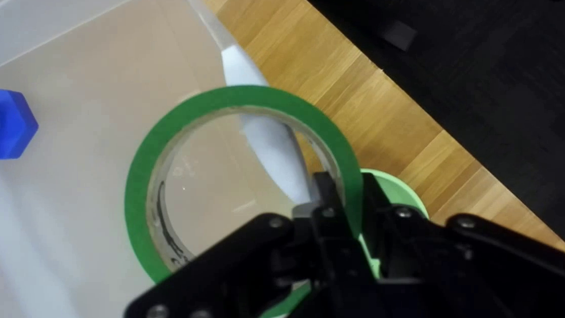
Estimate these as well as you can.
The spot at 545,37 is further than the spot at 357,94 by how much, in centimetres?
Approximately 78.6 centimeters.

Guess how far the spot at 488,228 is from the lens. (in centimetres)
Approximately 11.8 centimeters.

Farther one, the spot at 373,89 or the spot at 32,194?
The spot at 373,89.

